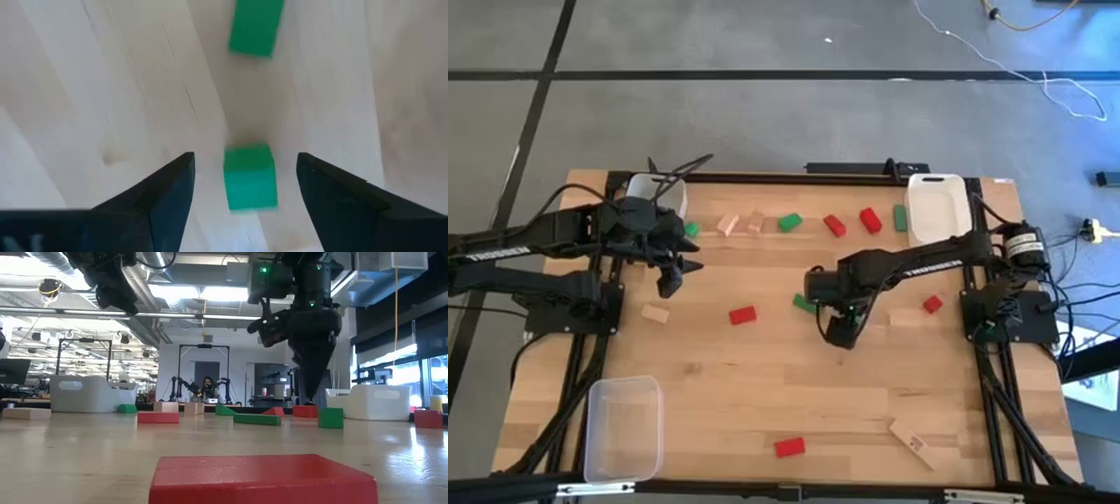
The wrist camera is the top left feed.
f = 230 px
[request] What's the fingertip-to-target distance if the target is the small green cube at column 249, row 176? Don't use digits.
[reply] two centimetres
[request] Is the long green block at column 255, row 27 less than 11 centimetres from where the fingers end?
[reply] yes
